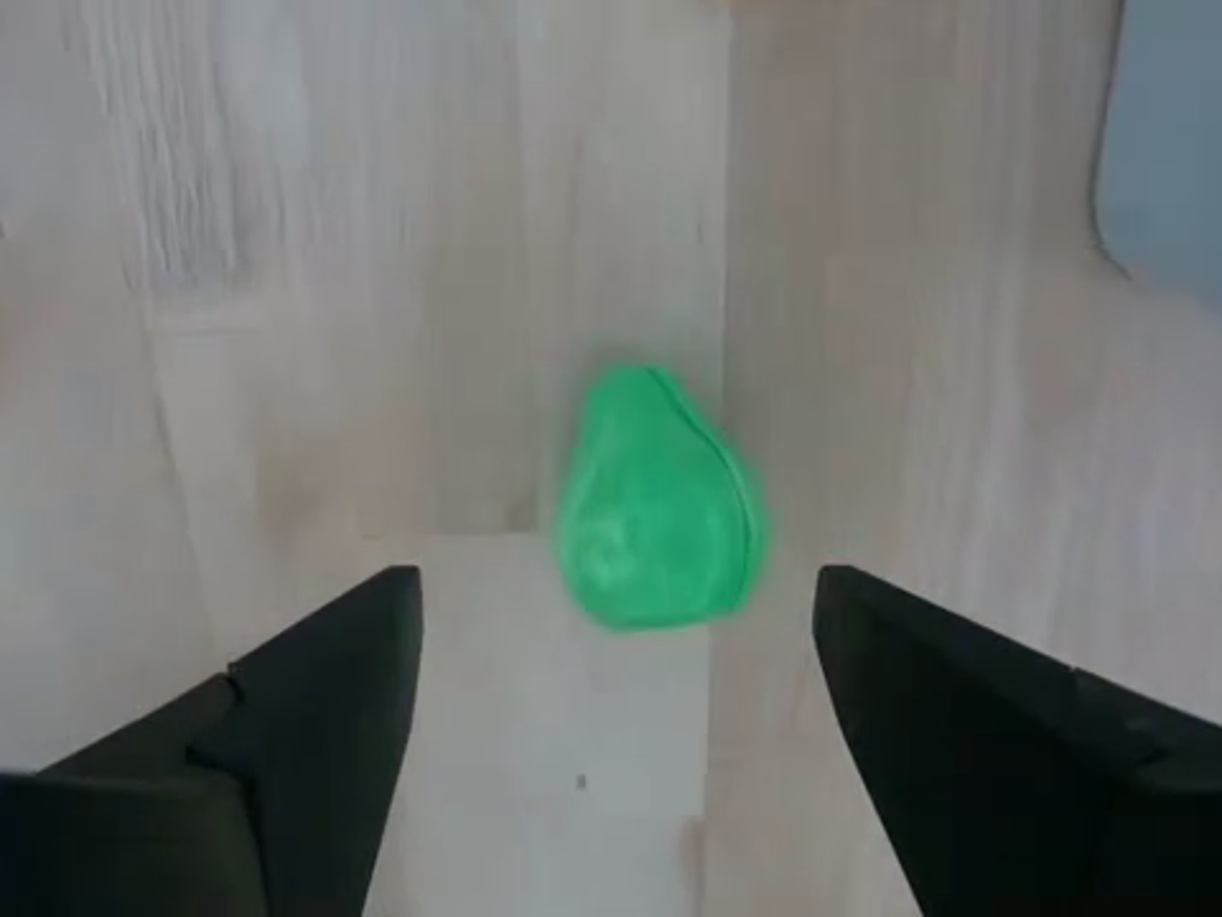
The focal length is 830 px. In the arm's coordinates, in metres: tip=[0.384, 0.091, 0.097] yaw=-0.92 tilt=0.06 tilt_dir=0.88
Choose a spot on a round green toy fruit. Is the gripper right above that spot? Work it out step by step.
Round green toy fruit: pixel (655, 500)
Going straight down, the gripper lands at: (604, 463)
Gap right in the picture ~ 0.011 m
Gap up in the picture ~ -0.007 m
Picture right, in the arm's axes = (cos(yaw), sin(yaw)) = (cos(-0.92), sin(-0.92)) = (0.606, -0.796)
Picture up, in the arm's axes = (-sin(yaw), cos(yaw)) = (0.796, 0.606)
Move = gap right * picture right + gap up * picture up = 0.011 * (0.606, -0.796) + (-0.007) * (0.796, 0.606) = (0.001, -0.013) m
Goal = tip + move = (0.384, 0.091) + (0.001, -0.013) = (0.385, 0.078) m
Length of the move = sqrt(0.001**2 + (-0.013)**2) = 0.013 m
Lined up (within 0.02 m)? 0.013 < 0.02, so yes
